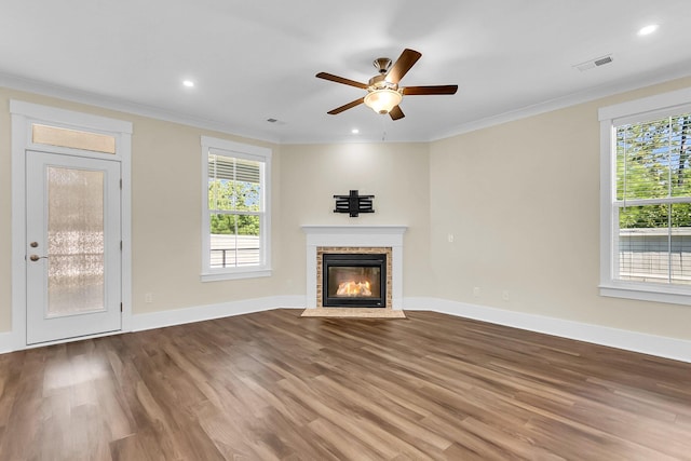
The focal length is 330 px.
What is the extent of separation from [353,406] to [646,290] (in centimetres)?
317

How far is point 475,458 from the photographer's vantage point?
1.74 meters

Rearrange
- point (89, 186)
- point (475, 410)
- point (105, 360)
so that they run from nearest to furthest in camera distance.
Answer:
point (475, 410) < point (105, 360) < point (89, 186)

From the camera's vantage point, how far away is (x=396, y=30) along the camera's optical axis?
2506 mm

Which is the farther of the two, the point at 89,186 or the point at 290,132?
the point at 290,132

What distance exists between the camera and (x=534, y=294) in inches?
161

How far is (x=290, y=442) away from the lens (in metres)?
1.87

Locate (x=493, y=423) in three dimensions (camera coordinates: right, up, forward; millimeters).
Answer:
(924, -1203, 2057)

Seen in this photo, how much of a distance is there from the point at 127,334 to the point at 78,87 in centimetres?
278

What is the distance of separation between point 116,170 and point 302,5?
3071mm

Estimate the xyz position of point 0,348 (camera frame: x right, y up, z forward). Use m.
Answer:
(-3.40, -1.16, 3.26)

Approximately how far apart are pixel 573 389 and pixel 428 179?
342 centimetres

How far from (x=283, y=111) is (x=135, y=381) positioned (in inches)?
129

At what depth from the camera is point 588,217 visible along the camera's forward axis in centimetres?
367

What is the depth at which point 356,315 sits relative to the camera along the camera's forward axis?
15.6 feet

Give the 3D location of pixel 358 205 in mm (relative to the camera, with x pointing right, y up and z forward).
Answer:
(214, 395, 5250)

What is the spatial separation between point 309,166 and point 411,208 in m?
1.78

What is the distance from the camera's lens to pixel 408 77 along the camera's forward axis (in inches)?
130

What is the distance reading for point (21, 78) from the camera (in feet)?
10.9

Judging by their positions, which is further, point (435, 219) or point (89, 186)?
point (435, 219)

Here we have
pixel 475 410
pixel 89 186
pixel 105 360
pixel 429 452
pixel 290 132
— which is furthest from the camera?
pixel 290 132

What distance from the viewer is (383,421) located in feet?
6.80

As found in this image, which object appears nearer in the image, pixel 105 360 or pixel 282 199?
pixel 105 360
